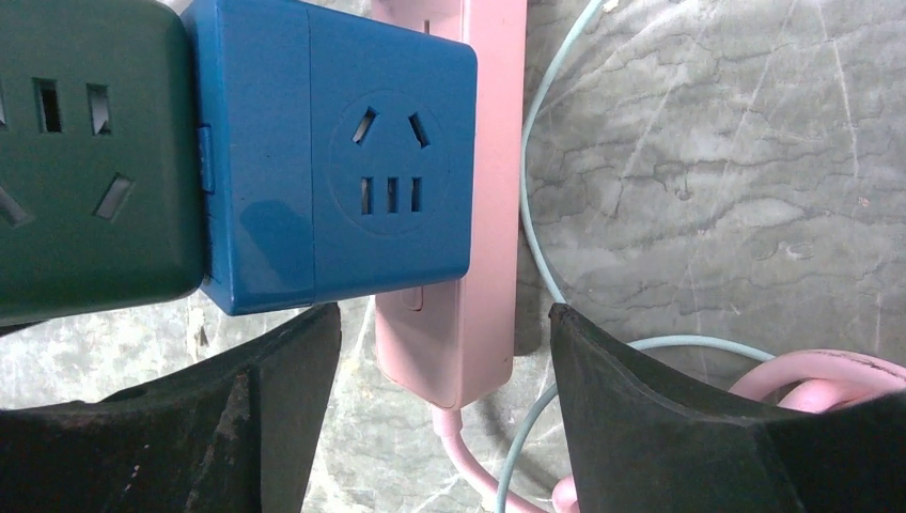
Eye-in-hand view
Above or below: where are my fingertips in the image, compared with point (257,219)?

In the image, the fingertips are below point (257,219).

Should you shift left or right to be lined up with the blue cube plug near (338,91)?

It's left for the blue cube plug.

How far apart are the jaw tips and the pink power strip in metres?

Distance is 0.011 metres.

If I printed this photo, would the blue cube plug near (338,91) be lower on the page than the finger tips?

No.

